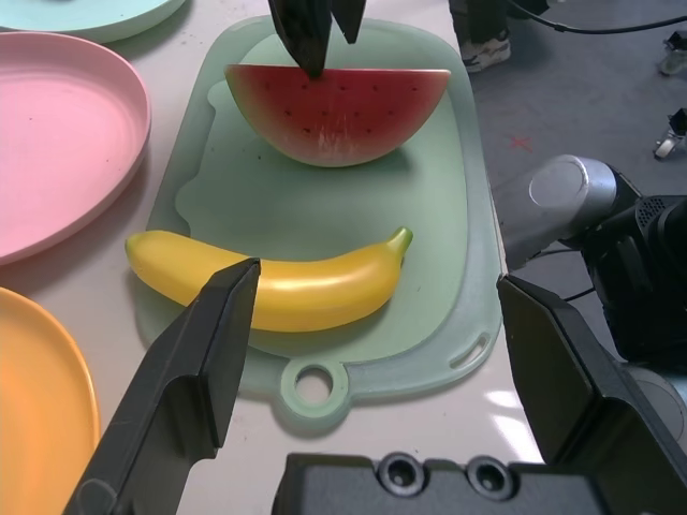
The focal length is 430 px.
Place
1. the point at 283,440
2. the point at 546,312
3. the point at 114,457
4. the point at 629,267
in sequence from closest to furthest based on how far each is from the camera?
the point at 114,457 → the point at 546,312 → the point at 283,440 → the point at 629,267

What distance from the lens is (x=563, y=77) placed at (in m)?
1.666

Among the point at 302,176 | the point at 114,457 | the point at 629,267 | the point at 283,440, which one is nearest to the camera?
the point at 114,457

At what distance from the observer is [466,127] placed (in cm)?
31.8

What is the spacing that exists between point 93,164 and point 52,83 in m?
0.092

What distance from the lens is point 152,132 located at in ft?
0.996

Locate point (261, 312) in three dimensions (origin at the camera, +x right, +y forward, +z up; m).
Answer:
(-0.039, 0.206, -0.025)

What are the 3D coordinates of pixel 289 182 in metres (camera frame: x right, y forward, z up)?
(-0.035, 0.283, 0.052)

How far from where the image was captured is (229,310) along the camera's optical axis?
3.77 inches

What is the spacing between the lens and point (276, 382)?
22.0 cm

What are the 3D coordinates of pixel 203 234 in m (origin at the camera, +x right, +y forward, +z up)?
(-0.085, 0.259, 0.016)

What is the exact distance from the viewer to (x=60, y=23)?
0.352 metres

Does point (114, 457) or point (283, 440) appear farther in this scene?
point (283, 440)

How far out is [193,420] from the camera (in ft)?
0.275

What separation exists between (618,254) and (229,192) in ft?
1.233

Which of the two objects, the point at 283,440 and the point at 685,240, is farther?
the point at 685,240

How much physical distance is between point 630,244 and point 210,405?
442 millimetres

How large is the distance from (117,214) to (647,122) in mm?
1851

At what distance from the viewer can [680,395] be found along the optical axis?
0.369 meters

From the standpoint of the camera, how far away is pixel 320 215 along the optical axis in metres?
0.270

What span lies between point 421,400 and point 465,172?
16.0cm

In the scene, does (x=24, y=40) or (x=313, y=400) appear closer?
(x=313, y=400)

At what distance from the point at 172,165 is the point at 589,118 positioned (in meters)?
1.691
